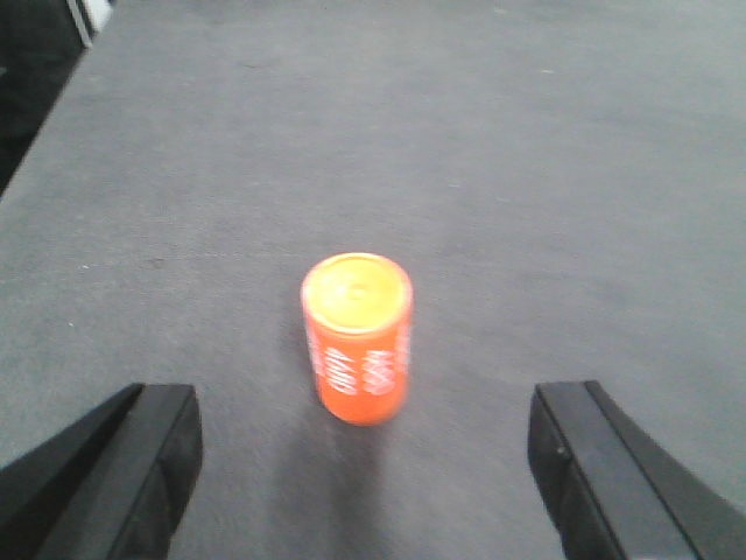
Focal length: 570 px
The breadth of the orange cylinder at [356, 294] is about 5 cm.
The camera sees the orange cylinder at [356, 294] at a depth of 25 cm.
